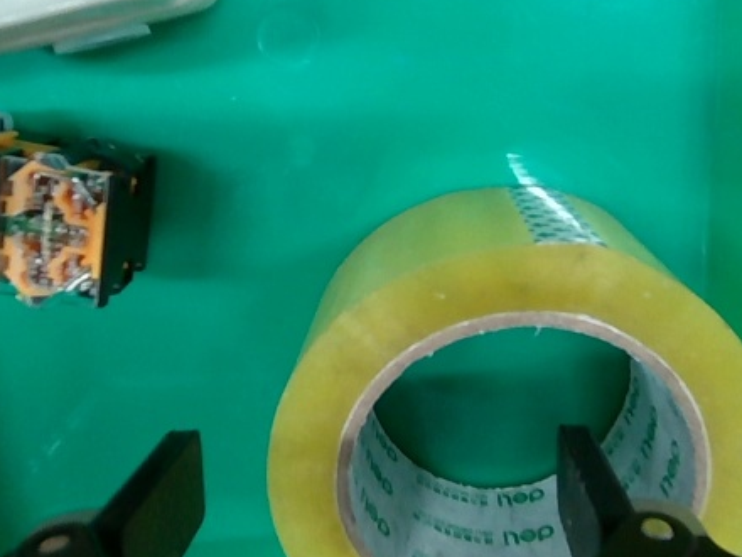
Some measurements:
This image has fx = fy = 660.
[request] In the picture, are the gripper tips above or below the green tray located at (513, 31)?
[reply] below
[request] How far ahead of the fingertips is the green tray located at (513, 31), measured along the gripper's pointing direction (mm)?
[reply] 7 mm
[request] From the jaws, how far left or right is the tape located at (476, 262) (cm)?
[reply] 2.1 cm to the right
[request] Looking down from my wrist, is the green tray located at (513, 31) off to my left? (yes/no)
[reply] no
